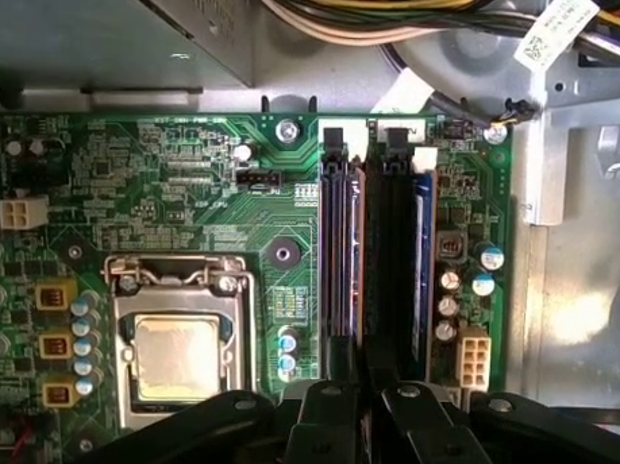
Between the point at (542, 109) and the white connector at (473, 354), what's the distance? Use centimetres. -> 9.0 centimetres
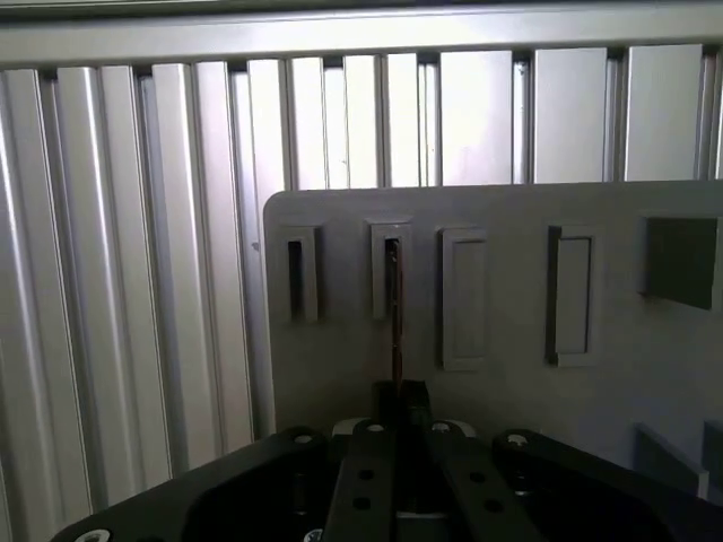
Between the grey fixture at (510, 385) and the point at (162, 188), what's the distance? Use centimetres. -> 17.3 centimetres
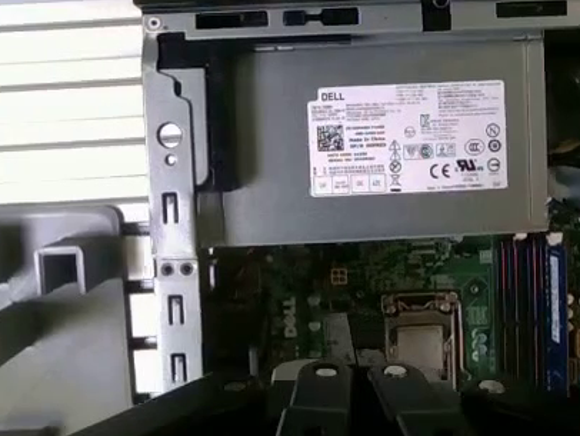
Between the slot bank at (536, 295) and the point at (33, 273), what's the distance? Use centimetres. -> 33.0 centimetres
